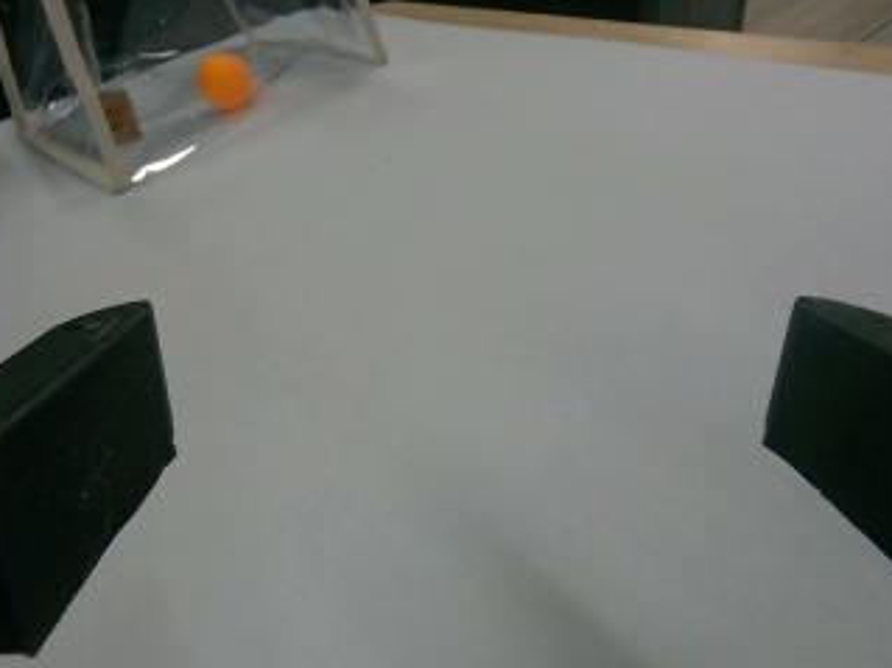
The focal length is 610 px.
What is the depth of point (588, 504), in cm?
16.9
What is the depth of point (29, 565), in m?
0.059
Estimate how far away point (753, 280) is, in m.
0.227
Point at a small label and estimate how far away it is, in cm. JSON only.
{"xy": [113, 99], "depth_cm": 36.9}
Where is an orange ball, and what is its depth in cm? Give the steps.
Position in the image: (225, 76)
Edge pixels: (223, 54), (223, 110)
Size in the image = 110 − 54 = 56 px
Physical size ≈ 4.1 cm
Distance from the camera = focal length × physical size / size in the image = 610 × 4.1 / 56 = 44.7 cm
